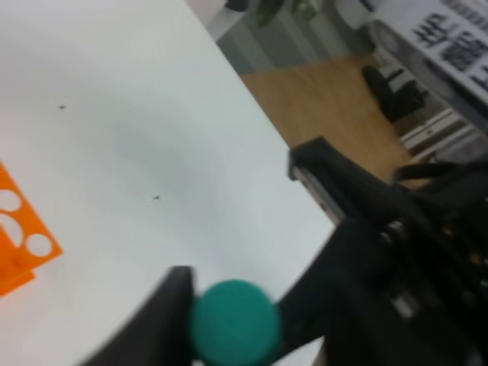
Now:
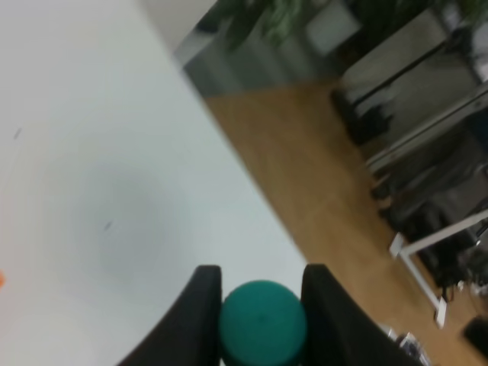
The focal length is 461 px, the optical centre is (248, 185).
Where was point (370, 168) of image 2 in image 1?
[405, 145]
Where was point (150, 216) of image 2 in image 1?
[194, 192]
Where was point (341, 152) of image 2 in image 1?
[374, 129]
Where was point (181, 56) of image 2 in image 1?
[213, 32]
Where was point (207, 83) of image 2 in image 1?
[237, 62]
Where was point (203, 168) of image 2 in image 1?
[244, 144]
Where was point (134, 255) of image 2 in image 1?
[180, 231]
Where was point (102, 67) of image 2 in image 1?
[140, 41]
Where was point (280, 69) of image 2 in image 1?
[311, 45]
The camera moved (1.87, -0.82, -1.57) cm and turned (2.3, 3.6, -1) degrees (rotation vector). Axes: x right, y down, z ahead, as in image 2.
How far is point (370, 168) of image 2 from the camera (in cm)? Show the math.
Same point in image 1: (405, 145)
Lens distortion: small
Corrected for the turn = (405, 145) rotated by (-2.3, -3.6, 1) degrees = (373, 167)
Parallax in x = 373 − 370 = 3 px, too small to triangulate
Depth ≈ 385.0 cm
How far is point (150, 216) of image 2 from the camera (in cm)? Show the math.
Same point in image 1: (194, 192)
Lens distortion: small
Corrected for the turn = (194, 192) rotated by (-2.3, -3.6, 1) degrees = (164, 209)
Parallax in x = 164 − 150 = 14 px
Pixels from centre = 164 − 248 = -84 px
Depth = (focal length × move right − pixels from centre × move ahead) ÷ parallax = (461 × 1.87 − (-84) × (-1.57)) ÷ 14 = (862.07 − 131.88) ÷ 14 = 730.19 ÷ 14 = 52.2 cm
